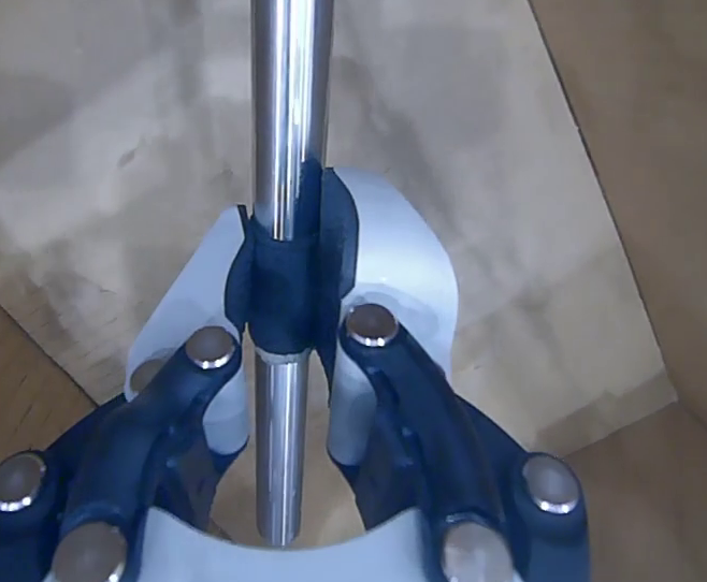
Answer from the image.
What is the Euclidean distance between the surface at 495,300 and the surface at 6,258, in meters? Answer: 0.186 m.
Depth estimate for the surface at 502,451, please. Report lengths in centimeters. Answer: 8.2 cm.
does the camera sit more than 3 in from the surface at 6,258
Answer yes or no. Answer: Yes.
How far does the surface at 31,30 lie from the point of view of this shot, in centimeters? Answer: 14.3 cm.
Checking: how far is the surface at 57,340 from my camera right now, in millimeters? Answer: 197 mm.
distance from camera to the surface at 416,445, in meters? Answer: 0.078 m.
